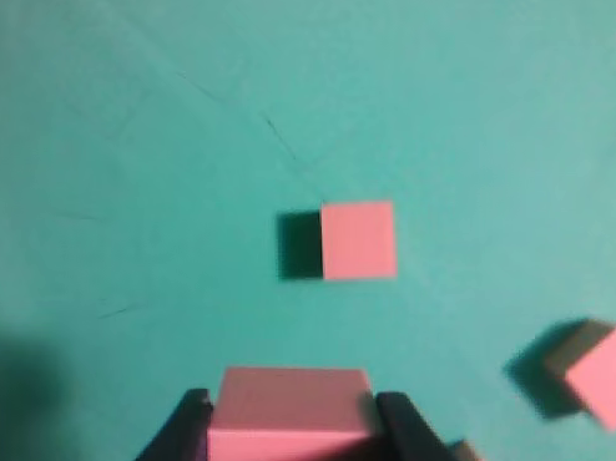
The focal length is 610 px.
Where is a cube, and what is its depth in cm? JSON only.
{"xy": [358, 229], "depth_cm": 25.1}
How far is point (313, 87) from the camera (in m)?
0.279
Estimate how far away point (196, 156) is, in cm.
28.0
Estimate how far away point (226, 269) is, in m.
0.280
